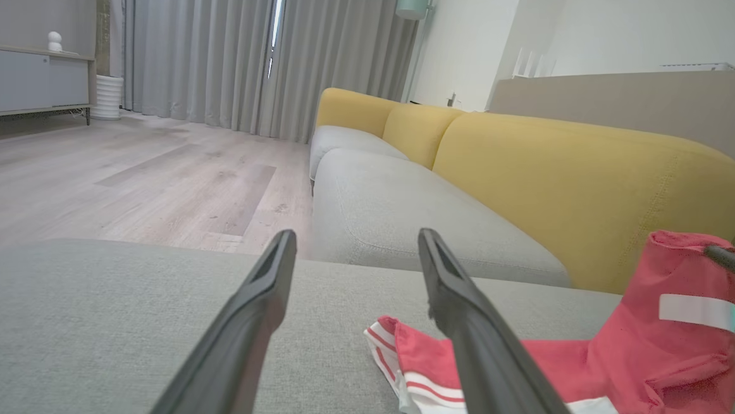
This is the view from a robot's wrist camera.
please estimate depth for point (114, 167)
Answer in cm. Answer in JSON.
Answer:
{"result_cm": 155}
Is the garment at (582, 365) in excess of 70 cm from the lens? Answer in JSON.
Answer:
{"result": false}
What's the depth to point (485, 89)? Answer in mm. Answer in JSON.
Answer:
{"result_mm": 1883}
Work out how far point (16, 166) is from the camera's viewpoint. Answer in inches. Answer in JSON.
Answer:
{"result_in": 50}
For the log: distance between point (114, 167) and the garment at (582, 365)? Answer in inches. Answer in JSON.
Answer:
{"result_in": 80}
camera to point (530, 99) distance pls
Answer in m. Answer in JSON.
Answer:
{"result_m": 1.52}
